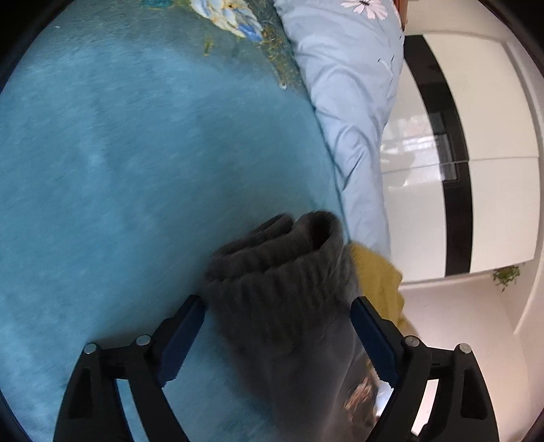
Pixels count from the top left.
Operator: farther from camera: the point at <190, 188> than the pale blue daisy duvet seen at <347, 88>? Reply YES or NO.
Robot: NO
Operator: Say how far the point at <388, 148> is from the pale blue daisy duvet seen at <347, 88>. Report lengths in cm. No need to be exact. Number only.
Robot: 109
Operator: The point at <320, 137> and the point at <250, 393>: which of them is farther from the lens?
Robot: point at <320, 137>
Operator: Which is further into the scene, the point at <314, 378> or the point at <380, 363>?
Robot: point at <314, 378>
